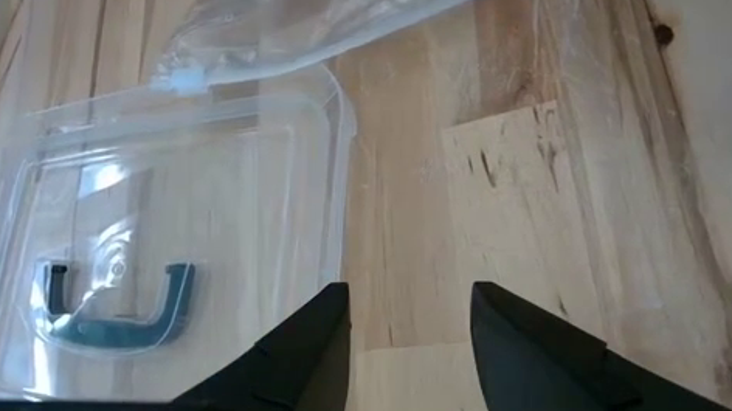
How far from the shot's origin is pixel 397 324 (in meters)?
0.189

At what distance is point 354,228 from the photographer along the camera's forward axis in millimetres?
208

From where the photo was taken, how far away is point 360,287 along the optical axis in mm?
199

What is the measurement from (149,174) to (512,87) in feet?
0.628

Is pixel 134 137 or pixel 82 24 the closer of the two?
pixel 134 137

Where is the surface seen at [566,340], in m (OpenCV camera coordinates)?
(0.030, 0.020, 0.076)

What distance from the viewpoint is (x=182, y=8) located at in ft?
0.976

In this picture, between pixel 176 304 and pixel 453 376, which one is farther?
pixel 176 304

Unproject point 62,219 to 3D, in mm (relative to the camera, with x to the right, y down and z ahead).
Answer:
(-181, 8, 292)

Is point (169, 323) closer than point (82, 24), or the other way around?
point (169, 323)

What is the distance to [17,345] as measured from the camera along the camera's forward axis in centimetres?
27.9

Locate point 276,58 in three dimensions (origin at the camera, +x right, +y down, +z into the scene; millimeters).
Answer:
(-45, -74, 253)

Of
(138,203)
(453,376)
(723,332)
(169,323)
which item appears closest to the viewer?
(723,332)

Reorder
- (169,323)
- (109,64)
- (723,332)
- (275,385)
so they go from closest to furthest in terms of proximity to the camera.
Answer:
(275,385), (723,332), (169,323), (109,64)

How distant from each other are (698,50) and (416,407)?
0.156m

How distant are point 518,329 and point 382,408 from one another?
0.388ft

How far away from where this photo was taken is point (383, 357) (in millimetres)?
187

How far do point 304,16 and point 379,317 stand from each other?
0.155 metres

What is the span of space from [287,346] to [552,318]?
0.044m

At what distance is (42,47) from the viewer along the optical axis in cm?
35.6

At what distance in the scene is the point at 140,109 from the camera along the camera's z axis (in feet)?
0.950

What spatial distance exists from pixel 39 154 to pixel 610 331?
0.341 m

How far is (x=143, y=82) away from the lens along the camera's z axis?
29.4 centimetres
